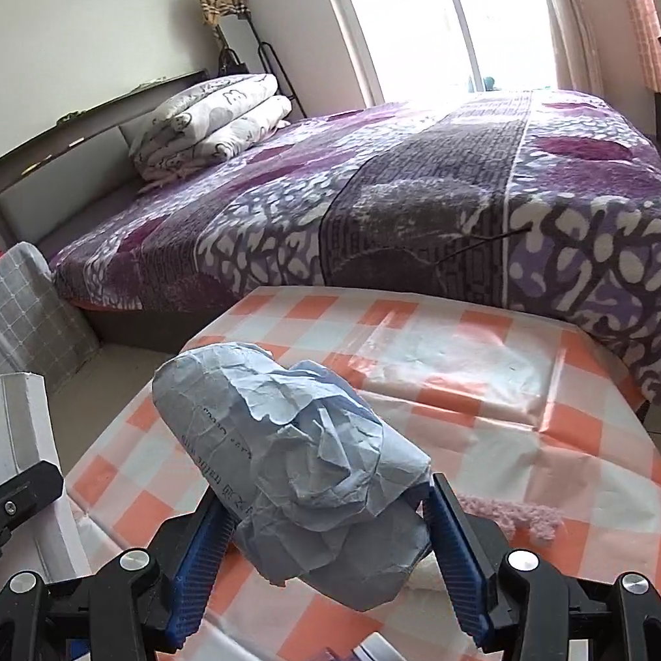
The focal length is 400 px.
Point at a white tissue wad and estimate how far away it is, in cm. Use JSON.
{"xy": [326, 486], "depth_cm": 9.5}
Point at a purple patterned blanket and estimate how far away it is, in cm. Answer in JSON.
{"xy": [536, 203], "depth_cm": 39.3}
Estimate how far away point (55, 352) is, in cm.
117.2
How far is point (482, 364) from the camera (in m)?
0.361
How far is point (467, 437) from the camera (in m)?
0.309
